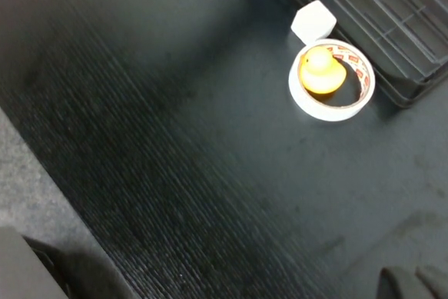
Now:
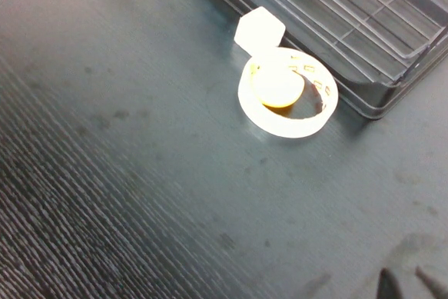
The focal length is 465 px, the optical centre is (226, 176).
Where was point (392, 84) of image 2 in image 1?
[422, 82]
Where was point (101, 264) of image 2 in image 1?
[171, 212]
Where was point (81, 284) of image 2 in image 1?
[157, 225]
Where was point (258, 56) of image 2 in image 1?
[310, 45]
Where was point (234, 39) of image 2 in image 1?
[291, 28]
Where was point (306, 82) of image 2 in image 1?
[349, 71]
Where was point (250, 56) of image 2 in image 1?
[303, 45]
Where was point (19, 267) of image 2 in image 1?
[114, 210]
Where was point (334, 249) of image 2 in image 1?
[351, 217]
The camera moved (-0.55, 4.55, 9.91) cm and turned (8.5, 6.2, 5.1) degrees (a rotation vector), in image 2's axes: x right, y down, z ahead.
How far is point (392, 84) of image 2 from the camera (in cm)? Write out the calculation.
In image 1: (422, 82)
Lens distortion: small
With the camera's turn undone = (422, 82) rotated by (-8.5, -6.2, -5.1) degrees = (356, 141)
Parallax in y = 141 - 84 = 57 px
Pixels from centre = 141 - 176 = -35 px
Depth = (focal length · move down - pixels from centre · move ahead) / parallax = (465 · 4.55 - (-35) · 9.91) / 57 = (2115.75 - (-346.85)) / 57 = 2462.6 / 57 = 43.2 cm
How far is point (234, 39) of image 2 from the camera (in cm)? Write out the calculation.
In image 1: (291, 28)
Lens distortion: small
With the camera's turn undone = (291, 28) rotated by (-8.5, -6.2, -5.1) degrees = (229, 99)
Parallax in y = 99 - 39 = 60 px
Pixels from centre = 99 - 176 = -77 px
Depth = (focal length · move down - pixels from centre · move ahead) / parallax = (465 · 4.55 - (-77) · 9.91) / 60 = (2115.75 - (-763.07)) / 60 = 2878.82 / 60 = 48.0 cm
